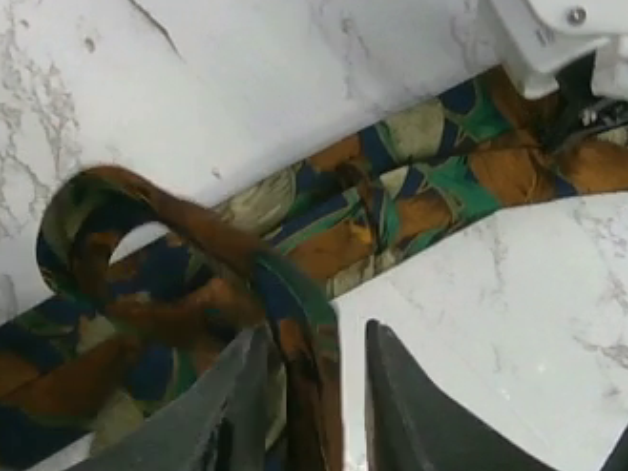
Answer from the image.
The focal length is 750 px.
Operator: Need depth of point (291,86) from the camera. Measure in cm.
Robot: roughly 36.7 centimetres
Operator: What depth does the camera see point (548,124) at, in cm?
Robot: roughly 38.1 centimetres
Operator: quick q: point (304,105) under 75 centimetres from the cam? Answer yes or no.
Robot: yes
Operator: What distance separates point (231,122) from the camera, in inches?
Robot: roughly 13.7 inches
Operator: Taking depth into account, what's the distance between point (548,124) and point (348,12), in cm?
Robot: roughly 11.8 centimetres
